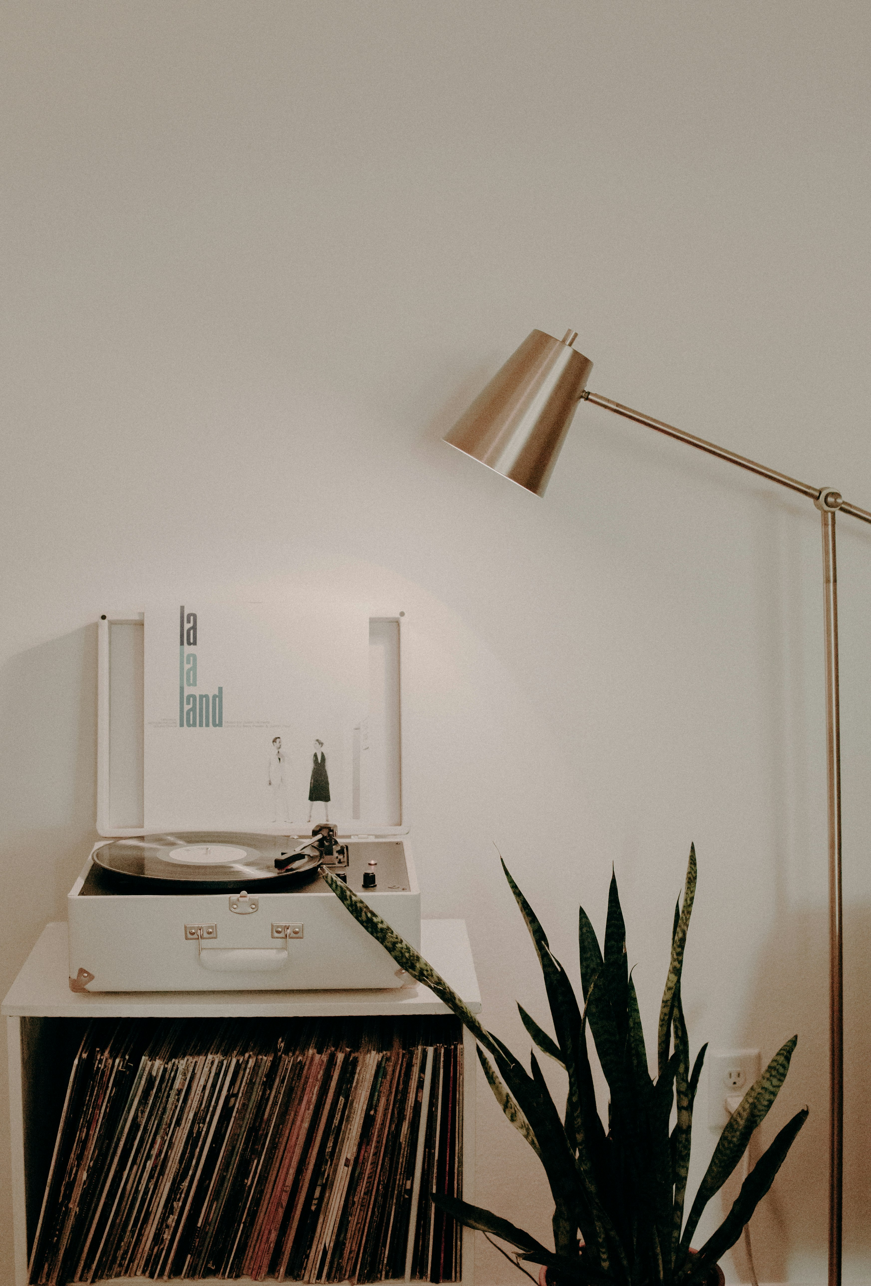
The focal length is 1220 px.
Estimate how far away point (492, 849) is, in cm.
185.1
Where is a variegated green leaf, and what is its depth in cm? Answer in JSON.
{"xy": [567, 1039], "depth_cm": 147.2}
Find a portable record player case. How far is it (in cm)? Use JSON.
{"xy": [256, 911], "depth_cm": 147.1}
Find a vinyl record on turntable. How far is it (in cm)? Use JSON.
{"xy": [207, 859], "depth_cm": 155.3}
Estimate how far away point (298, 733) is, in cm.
177.8
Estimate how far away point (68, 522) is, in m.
1.790
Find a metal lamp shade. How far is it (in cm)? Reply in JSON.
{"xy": [525, 412], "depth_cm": 163.1}
